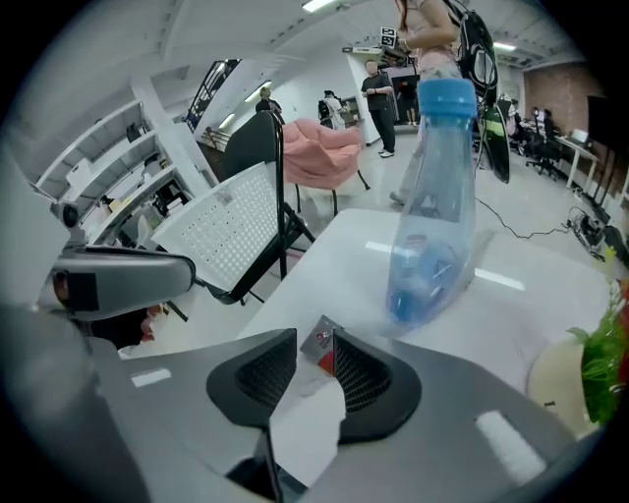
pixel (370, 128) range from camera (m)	2.840
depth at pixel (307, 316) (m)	0.224
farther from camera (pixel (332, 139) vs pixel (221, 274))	pixel (332, 139)
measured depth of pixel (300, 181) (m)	1.142
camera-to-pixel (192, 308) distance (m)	1.004
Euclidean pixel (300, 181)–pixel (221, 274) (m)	1.062
